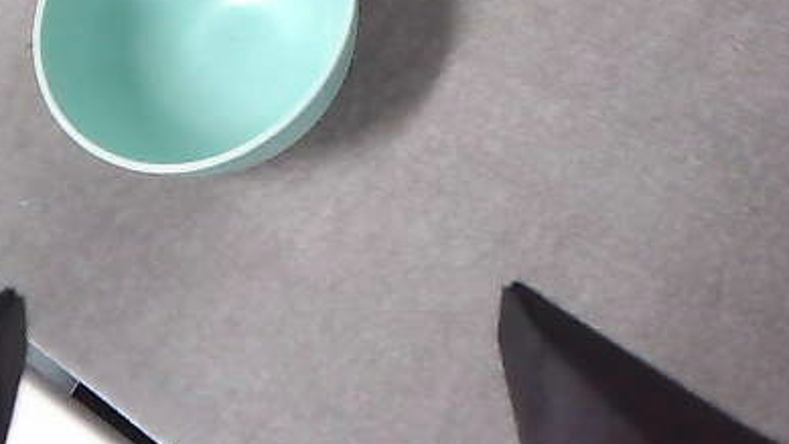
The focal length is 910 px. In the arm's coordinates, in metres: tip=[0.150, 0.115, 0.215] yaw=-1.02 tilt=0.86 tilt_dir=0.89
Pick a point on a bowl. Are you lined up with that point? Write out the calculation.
Bowl: pixel (197, 13)
Spot straight below the gripper: (480, 428)
Gap right in the picture ≈ -0.095 m
Gap up in the picture ≈ 0.157 m
Picture right, in the arm's axes = (cos(yaw), sin(yaw)) = (cos(-1.02), sin(-1.02)) = (0.523, -0.852)
Picture up, in the arm's axes = (-sin(yaw), cos(yaw)) = (0.852, 0.523)
Move = gap right × picture right + gap up × picture up = -0.095 × (0.523, -0.852) + 0.157 × (0.852, 0.523) = (0.084, 0.163) m
Target = tip + move = (0.150, 0.115) + (0.084, 0.163) = (0.234, 0.278) m
Distance to move = √(0.084² + 0.163²) = 0.183 m
Lined up (within 0.02 m)? 0.183 ≥ 0.02, so no
